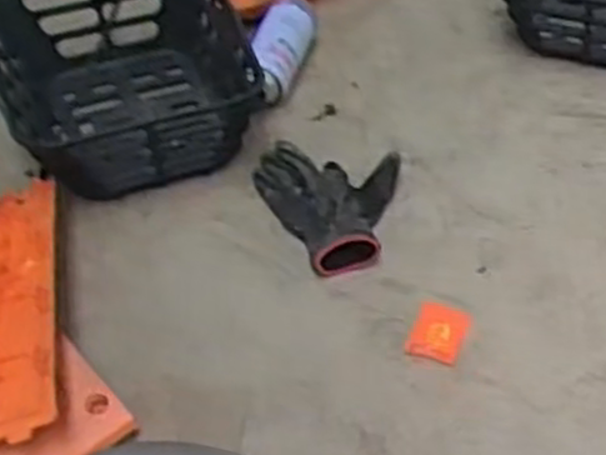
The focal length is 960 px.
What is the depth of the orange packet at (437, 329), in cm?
94.4
